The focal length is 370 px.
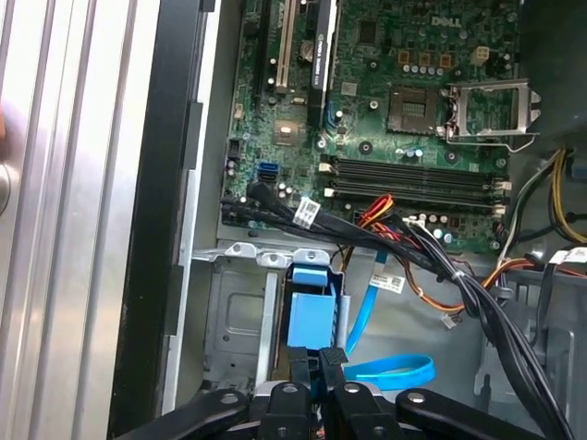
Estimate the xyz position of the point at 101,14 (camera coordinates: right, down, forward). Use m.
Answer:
(-0.185, -0.198, 0.349)

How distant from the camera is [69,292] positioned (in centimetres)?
33.6

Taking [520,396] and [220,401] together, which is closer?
[220,401]

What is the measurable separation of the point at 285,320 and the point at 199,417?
0.290 feet

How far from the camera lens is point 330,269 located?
0.178m

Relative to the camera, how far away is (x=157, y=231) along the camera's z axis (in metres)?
0.161

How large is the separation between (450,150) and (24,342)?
1.394 feet

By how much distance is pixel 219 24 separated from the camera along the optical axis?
0.177 meters

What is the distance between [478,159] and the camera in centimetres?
31.9

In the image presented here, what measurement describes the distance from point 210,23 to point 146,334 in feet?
0.479

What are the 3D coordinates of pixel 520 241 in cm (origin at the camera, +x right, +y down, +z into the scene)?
(20.0, 1.9, 32.2)

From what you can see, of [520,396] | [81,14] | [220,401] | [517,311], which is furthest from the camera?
[81,14]

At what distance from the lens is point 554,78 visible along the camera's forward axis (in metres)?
0.280

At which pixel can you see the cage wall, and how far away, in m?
(233, 321), 0.327 m

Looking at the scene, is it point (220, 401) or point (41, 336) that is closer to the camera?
point (220, 401)

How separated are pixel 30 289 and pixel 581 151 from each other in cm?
50.6

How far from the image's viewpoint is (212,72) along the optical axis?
0.173m

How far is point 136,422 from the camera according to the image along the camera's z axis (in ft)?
0.516
